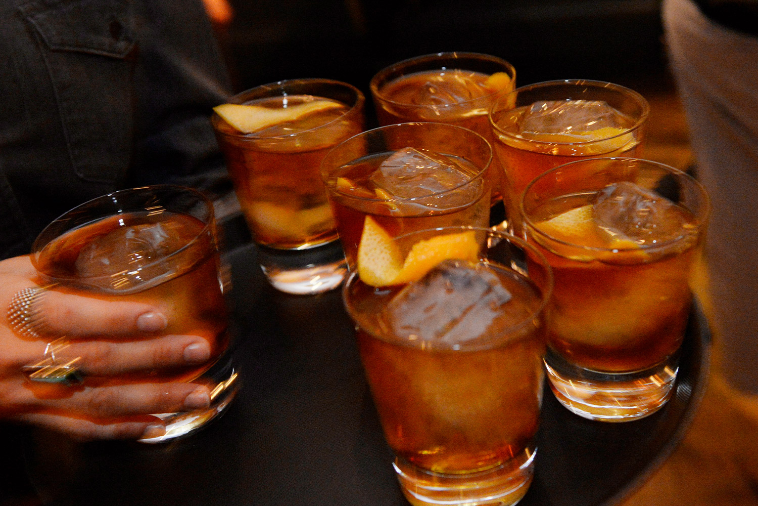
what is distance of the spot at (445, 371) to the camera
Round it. 36 centimeters, roughly.
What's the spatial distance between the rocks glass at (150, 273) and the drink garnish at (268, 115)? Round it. Approximately 14 centimeters.
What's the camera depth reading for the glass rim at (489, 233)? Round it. Around 40 centimeters.
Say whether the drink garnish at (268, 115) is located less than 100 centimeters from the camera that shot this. yes
